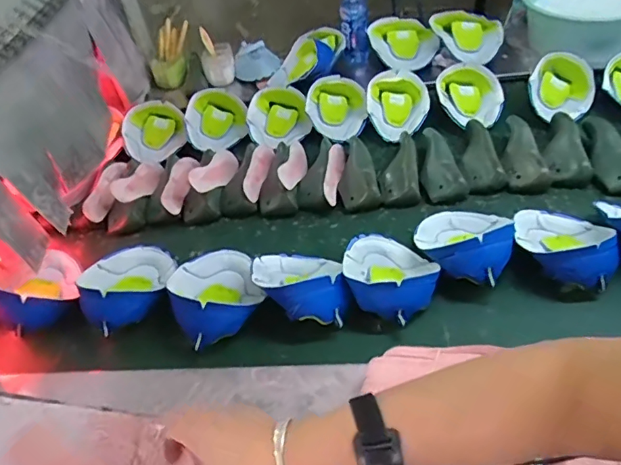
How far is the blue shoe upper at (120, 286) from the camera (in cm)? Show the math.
Edge pixels: (81, 309), (176, 261)
True span ~ 18.2 cm
Apparent span = sqrt((176 - 81)**2 + (309 - 261)**2) = 106 px
Focal length ~ 490 px
Depth = focal length * true span / apparent span = 490 * 18.2 / 106 = 84.1 cm
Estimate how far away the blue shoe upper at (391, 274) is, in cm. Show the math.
Edge pixels: (343, 257), (433, 294)
True span ~ 15.6 cm
Apparent span = sqrt((433 - 343)**2 + (294 - 257)**2) = 97 px
Depth = focal length * true span / apparent span = 490 * 15.6 / 97 = 78.8 cm
